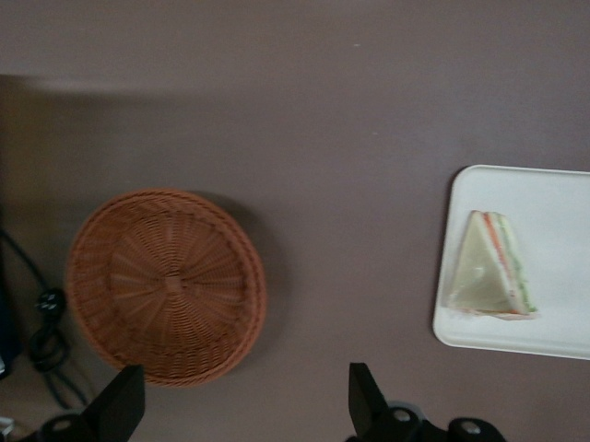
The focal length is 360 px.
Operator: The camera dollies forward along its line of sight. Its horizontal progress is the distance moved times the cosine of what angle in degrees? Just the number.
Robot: 82
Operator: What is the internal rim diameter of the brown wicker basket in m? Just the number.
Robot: 0.27
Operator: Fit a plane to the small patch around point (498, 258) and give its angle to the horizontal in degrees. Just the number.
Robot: 2
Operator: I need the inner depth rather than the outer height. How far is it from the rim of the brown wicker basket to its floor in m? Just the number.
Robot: 0.04
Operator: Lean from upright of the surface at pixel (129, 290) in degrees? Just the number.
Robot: 87
